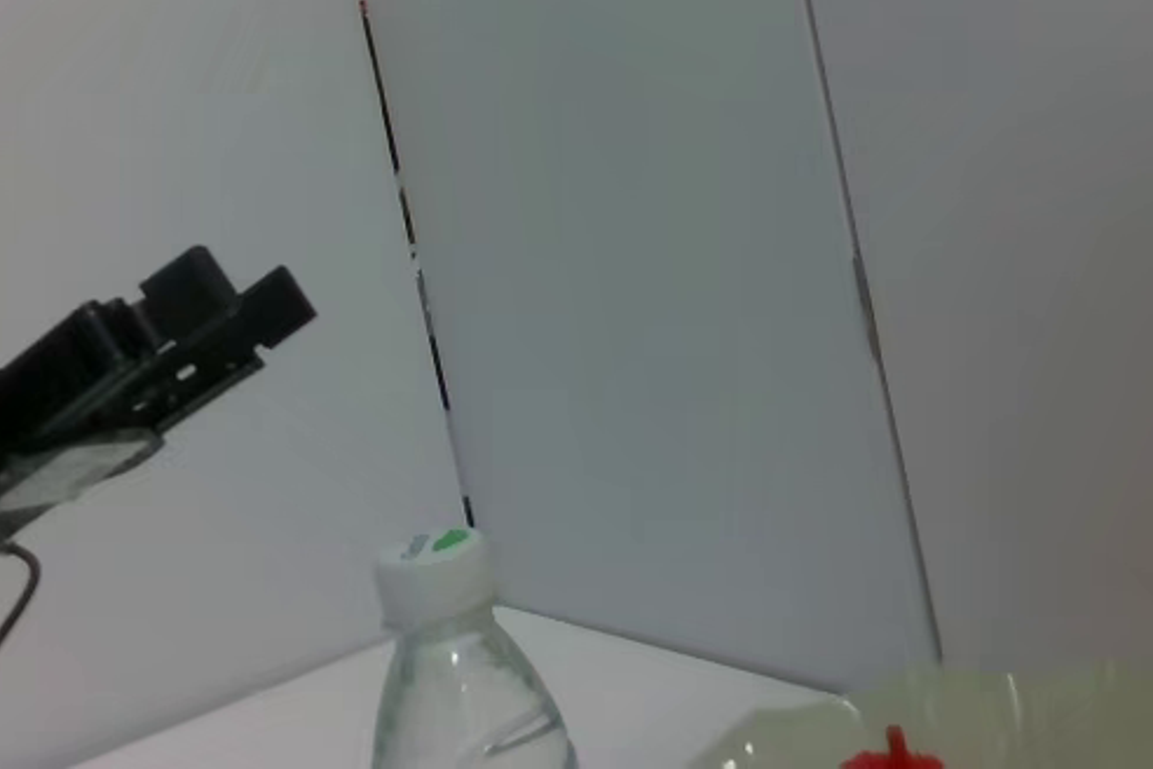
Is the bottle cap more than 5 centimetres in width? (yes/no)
No.
